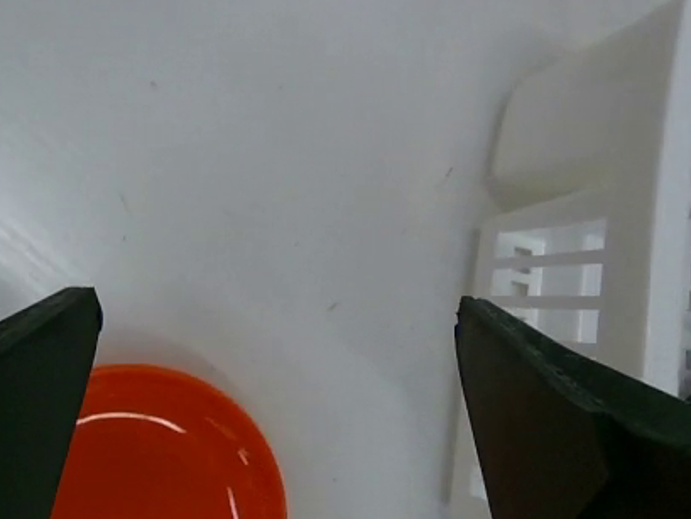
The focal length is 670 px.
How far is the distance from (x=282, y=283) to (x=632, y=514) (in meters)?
0.266

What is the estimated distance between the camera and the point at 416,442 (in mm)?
366

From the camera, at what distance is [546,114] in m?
0.347

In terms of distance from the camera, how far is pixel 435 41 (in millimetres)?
385

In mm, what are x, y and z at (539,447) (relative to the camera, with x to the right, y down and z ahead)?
(28, 27, 99)

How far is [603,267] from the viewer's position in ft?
0.892

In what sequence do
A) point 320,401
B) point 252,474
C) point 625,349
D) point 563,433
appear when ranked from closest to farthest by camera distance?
1. point 563,433
2. point 625,349
3. point 252,474
4. point 320,401

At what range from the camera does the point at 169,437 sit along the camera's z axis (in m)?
0.291

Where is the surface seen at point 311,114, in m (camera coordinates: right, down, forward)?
(-0.018, -0.076, 0.343)

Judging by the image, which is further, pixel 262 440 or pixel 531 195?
pixel 531 195

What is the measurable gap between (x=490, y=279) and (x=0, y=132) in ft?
0.832

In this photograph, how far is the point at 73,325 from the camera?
0.134 metres

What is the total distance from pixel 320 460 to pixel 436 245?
5.24 inches

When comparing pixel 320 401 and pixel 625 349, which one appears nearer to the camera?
pixel 625 349

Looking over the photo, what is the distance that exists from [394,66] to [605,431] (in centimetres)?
31.8

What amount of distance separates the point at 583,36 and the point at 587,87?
0.499 feet

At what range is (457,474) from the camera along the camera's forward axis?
1.196 ft

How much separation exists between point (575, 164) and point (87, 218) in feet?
0.724

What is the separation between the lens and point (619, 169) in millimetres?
278

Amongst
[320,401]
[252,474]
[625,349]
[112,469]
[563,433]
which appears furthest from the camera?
[320,401]

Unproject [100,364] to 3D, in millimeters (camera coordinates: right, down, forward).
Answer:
(-108, 46, 286)

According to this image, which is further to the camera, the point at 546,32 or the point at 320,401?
the point at 546,32

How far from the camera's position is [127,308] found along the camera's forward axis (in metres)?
0.293
